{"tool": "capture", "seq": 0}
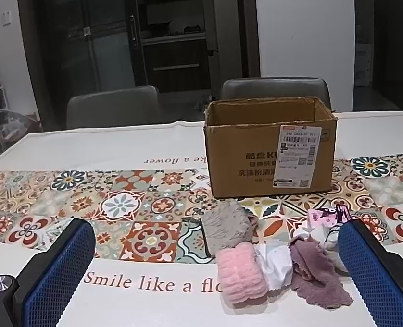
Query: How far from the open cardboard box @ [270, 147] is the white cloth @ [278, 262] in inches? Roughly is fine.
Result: The distance is about 8 inches.
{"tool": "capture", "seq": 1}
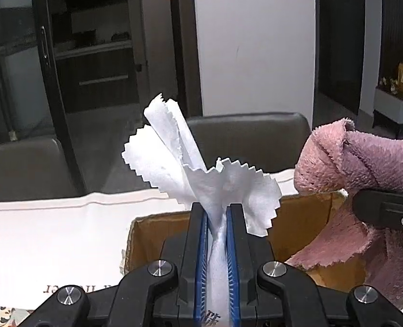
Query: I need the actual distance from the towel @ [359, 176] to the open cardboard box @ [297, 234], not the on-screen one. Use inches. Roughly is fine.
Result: 9 inches or so.
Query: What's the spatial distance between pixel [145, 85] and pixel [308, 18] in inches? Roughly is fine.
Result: Around 36 inches, point to point.
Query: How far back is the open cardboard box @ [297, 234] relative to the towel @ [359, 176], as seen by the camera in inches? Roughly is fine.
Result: The open cardboard box @ [297, 234] is 8 inches farther back.
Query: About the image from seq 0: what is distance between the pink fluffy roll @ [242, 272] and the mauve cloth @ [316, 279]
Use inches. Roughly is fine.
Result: Estimated: 4 inches.
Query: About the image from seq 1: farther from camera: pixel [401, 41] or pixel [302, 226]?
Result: Probably pixel [401, 41].
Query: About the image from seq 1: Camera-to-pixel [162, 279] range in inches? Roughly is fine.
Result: That's 3 inches.
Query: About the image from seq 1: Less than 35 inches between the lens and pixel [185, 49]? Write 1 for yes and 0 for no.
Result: 0
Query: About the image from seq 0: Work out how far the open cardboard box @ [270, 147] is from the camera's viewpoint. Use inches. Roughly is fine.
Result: The open cardboard box @ [270, 147] sits about 20 inches away.
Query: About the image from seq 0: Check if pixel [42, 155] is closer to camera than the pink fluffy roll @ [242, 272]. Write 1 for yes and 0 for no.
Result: 0
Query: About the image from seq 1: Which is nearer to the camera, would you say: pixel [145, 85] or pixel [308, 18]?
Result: pixel [308, 18]
